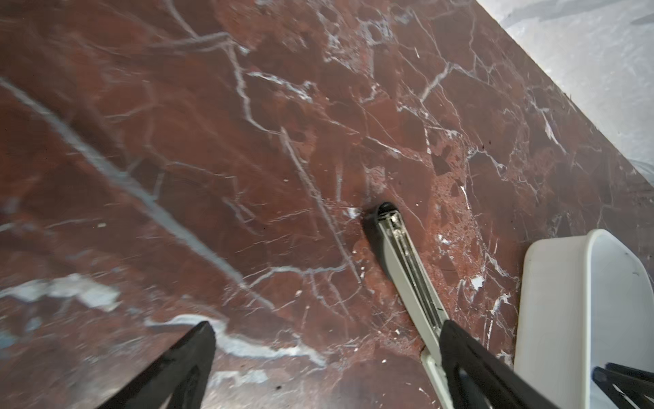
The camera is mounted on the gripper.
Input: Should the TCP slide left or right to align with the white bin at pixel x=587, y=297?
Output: Right.
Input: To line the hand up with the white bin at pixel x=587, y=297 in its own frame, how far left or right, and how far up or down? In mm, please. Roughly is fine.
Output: 257 millimeters to the right and 89 millimeters down.
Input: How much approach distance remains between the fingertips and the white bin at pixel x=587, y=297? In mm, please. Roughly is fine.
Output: About 97 millimeters.
